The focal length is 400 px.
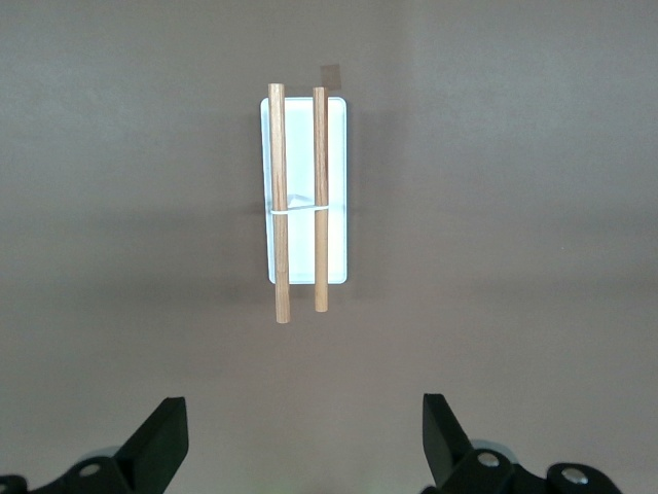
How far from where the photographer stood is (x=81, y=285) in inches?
21.66

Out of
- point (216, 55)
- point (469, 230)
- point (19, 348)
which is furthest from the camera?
point (19, 348)

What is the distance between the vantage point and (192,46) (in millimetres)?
477

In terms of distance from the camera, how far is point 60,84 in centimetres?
48.6

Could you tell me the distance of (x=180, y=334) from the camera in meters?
0.571

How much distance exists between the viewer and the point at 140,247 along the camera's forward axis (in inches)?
21.19

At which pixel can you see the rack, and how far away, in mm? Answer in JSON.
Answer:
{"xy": [338, 185], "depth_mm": 508}

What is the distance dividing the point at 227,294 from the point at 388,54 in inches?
14.81

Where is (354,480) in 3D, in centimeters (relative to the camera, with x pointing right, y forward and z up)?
(3.5, 63.7, -36.7)

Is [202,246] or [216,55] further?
[202,246]

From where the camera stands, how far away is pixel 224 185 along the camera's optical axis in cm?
51.9

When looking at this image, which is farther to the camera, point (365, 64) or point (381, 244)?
point (381, 244)

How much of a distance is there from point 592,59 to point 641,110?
9.3 cm

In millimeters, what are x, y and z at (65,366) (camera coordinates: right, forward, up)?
(-392, 581, -170)

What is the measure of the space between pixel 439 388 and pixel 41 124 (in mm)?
649

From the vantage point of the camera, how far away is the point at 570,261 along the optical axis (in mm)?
549

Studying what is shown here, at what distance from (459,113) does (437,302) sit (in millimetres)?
253

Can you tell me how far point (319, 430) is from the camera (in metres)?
0.613
